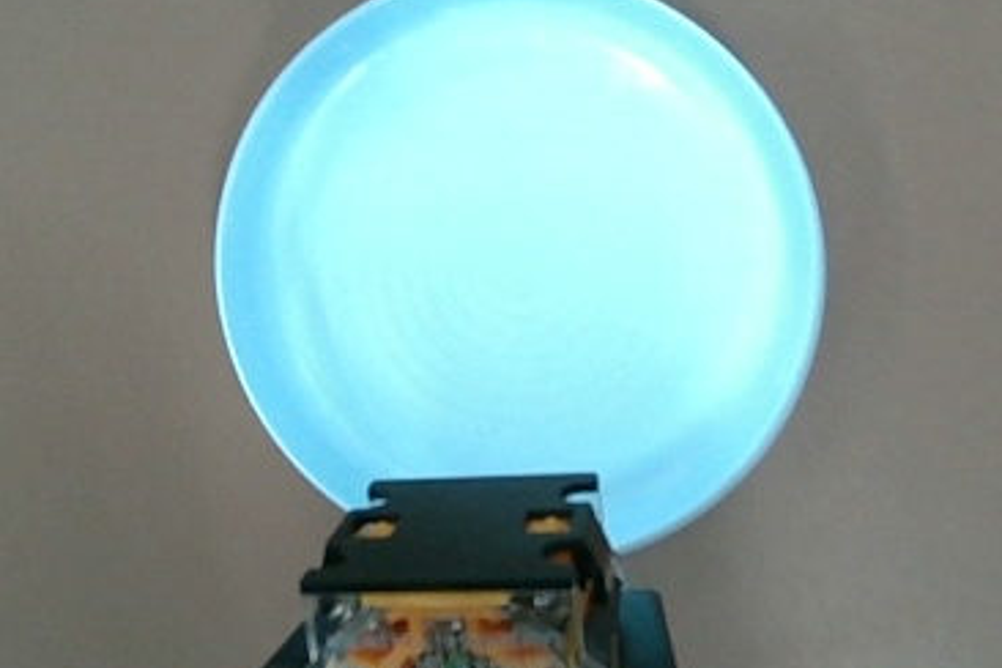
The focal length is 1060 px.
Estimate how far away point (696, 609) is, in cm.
36.1
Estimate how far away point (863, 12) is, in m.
0.328
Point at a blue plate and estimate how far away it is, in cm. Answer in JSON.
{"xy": [521, 286], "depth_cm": 34.2}
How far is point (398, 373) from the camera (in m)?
0.348
